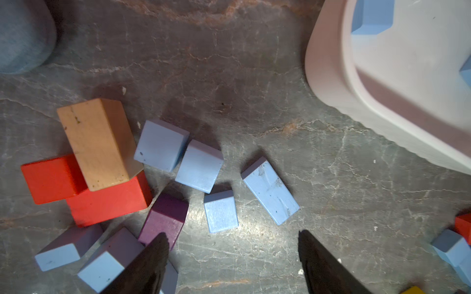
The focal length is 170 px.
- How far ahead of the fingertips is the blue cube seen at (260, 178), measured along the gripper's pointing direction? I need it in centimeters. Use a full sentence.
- The gripper's remaining advance to be level with the blue cube seen at (260, 178) is 6.3 centimeters.
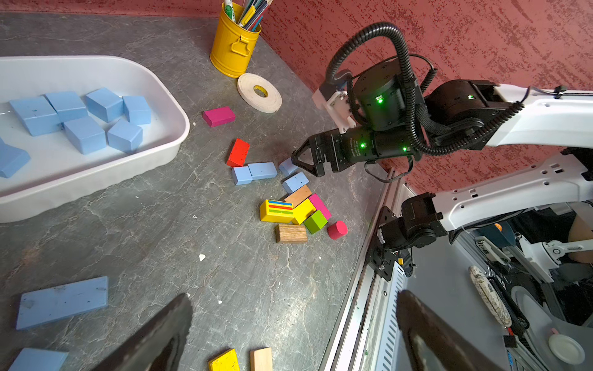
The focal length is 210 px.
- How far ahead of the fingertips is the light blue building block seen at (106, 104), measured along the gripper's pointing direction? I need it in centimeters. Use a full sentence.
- The gripper's remaining advance to be level with the light blue building block seen at (106, 104) is 25.5 centimeters.
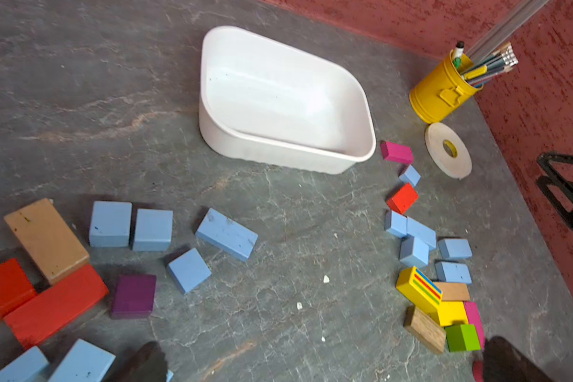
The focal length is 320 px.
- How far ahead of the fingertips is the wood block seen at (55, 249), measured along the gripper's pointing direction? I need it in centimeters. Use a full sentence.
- The gripper's remaining advance to be level with the wood block seen at (55, 249) is 13.9 centimeters.
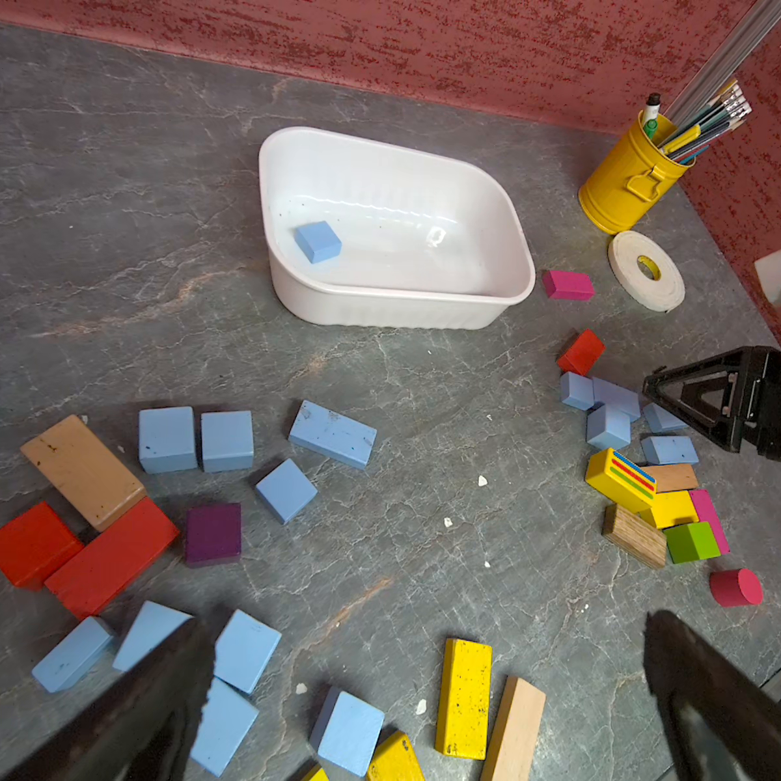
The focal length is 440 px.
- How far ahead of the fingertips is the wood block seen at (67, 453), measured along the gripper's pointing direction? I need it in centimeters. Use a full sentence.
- The gripper's remaining advance to be level with the wood block seen at (67, 453) is 14.3 centimeters.
